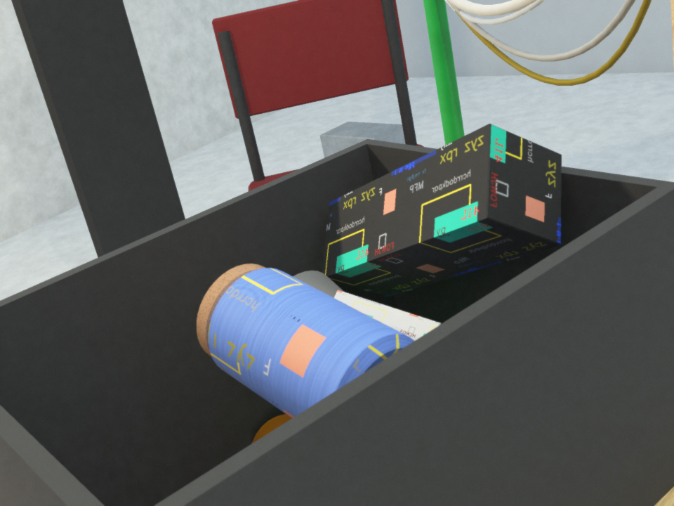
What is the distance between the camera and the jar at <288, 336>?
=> Approx. 20.0 in.
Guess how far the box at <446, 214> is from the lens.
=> Approx. 22.8 in.
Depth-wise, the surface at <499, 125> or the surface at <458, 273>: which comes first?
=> The surface at <458, 273>.
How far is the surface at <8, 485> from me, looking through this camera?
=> Approx. 18.6 in.
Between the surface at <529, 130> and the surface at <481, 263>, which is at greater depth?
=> The surface at <529, 130>.
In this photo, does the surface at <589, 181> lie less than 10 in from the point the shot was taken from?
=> No.
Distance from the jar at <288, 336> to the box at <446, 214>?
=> Approx. 5.7 in.
